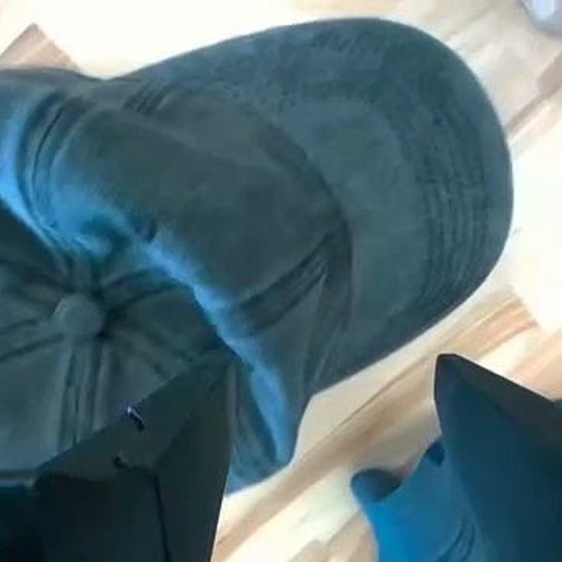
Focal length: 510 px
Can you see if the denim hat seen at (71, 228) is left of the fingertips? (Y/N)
Y
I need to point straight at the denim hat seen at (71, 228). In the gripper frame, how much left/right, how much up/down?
Move the gripper 7.3 cm to the left and 2.2 cm up.
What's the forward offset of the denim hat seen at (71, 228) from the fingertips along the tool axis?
Close to 4.1 cm.
